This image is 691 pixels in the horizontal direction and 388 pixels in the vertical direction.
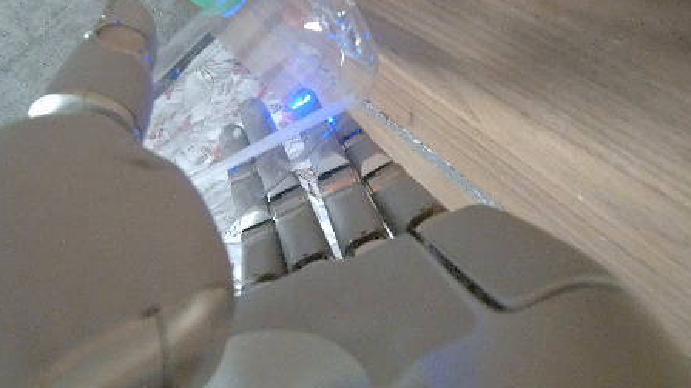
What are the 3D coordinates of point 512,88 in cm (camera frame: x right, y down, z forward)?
(7.4, -4.4, 16.5)

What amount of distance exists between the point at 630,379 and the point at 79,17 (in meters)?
0.951

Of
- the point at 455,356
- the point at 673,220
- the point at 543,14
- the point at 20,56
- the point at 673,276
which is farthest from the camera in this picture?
the point at 20,56

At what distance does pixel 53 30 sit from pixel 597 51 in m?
0.923

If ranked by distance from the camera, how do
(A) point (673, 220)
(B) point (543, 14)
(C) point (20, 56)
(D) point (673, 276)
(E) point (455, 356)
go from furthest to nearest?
(C) point (20, 56) → (D) point (673, 276) → (A) point (673, 220) → (B) point (543, 14) → (E) point (455, 356)

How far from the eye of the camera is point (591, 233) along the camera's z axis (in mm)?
199

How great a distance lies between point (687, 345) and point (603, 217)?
0.280ft

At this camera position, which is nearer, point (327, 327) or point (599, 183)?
point (327, 327)

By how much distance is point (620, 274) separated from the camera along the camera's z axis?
20.6 cm

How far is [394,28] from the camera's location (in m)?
0.201

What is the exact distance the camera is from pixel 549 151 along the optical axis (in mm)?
177

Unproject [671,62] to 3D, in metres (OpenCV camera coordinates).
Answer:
(0.093, -0.035, 0.111)

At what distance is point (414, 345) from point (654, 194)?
5.62 inches

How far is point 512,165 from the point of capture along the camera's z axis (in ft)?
0.687

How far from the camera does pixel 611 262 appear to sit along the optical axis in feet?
0.672

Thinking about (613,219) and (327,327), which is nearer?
(327,327)

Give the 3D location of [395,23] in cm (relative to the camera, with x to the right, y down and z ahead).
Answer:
(2.7, -8.9, 19.7)

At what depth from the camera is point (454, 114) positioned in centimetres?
21.8

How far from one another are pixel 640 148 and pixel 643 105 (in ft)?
0.064

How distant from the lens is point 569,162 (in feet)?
0.568

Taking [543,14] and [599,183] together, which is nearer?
[543,14]

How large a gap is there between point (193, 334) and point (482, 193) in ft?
0.813

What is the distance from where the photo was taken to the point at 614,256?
7.83 inches
